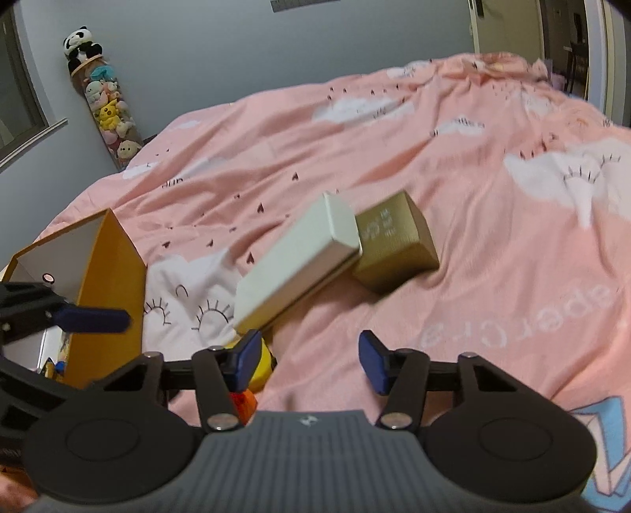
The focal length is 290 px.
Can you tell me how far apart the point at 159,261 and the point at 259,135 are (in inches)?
13.01

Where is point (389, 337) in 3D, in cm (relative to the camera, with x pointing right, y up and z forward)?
(5.2, -4.6, 18.7)

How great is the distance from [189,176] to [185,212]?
0.401 feet

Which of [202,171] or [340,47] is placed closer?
[202,171]

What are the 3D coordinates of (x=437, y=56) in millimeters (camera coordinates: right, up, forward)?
(837, 1399, 1462)

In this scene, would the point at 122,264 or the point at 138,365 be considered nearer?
the point at 138,365

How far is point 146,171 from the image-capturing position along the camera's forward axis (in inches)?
22.74

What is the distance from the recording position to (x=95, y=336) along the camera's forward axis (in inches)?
8.69

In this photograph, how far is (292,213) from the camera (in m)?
0.400

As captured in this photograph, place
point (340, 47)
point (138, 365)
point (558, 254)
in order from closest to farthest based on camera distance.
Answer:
point (138, 365)
point (558, 254)
point (340, 47)

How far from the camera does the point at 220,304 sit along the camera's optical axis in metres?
0.315

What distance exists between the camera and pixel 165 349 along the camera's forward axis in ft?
0.980

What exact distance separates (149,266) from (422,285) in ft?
1.142

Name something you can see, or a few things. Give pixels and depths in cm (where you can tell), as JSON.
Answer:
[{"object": "white box", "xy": [296, 268], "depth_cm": 23.0}, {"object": "open orange box", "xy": [107, 292], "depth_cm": 26.4}, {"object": "tape measure", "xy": [265, 367]}]

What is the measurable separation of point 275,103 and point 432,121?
33.4cm

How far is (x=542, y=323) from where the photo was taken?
11.3cm

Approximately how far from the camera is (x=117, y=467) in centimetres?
3.7

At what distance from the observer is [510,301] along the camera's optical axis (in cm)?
13.8
